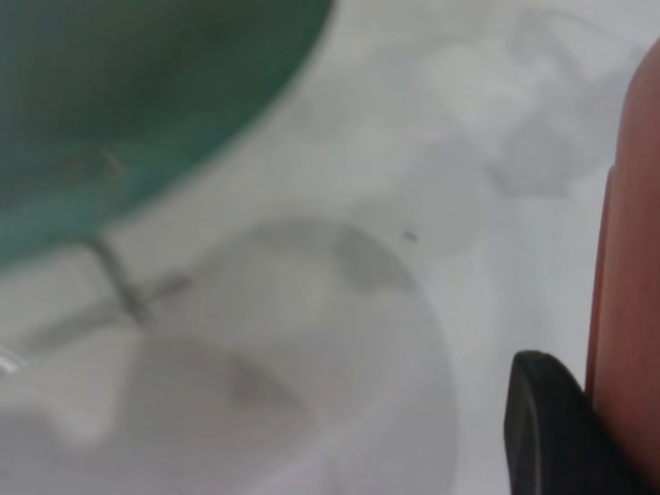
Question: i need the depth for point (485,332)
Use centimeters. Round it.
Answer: 37cm

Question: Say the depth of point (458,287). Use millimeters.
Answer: 368mm

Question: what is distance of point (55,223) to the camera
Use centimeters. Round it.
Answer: 25cm

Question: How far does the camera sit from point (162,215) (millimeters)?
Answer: 289mm

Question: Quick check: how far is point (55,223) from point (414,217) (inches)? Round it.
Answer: 8in

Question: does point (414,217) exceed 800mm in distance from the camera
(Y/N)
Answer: N

